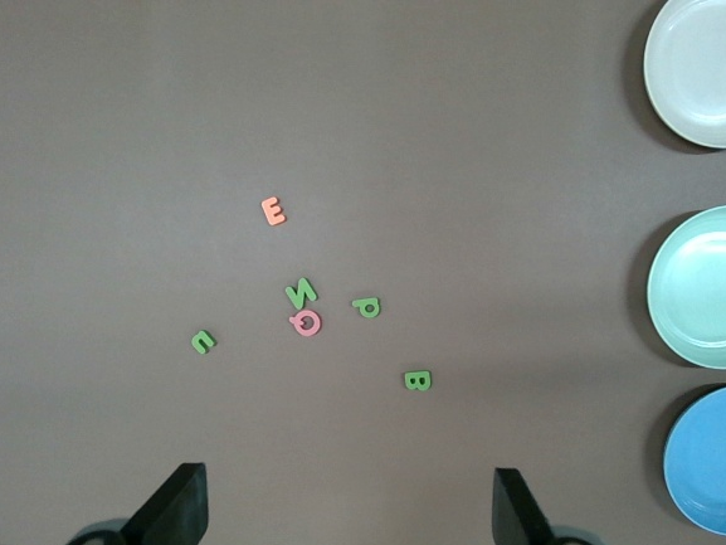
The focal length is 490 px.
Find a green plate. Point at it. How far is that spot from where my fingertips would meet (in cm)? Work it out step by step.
Where the fingertips would meet: pixel (350, 491), depth ~ 16.4 cm
Green plate: pixel (714, 277), depth ~ 59.9 cm
Ahead = object depth - fingertip depth = 59.9 - 16.4 = 43.5 cm
Right of the fingertips ~ 42.2 cm
Down from the fingertips ~ -9.9 cm
Distance = sqrt(ahead**2 + right**2 + down**2) = sqrt(43.5**2 + 42.2**2 + (-9.9)**2) = 61.4 cm
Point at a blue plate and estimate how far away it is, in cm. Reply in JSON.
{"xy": [722, 447], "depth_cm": 61.8}
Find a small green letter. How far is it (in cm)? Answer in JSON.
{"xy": [418, 380], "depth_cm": 61.9}
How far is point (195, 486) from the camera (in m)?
0.142
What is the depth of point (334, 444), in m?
0.634
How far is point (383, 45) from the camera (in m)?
0.583
